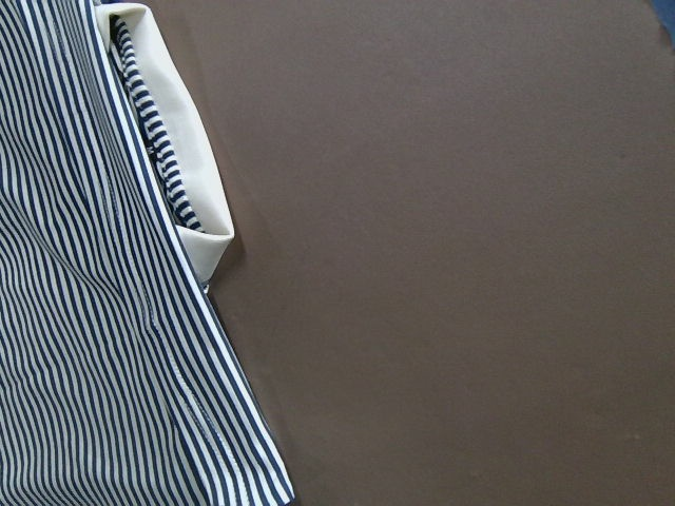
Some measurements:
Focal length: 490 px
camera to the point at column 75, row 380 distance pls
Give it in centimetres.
30.3 centimetres.
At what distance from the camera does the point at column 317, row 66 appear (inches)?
10.6 inches.
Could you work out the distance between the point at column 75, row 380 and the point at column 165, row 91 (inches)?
7.3 inches.
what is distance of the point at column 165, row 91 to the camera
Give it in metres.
0.291 metres.
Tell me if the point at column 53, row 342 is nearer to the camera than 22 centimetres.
Nope.
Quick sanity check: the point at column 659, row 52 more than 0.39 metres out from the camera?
Nope.
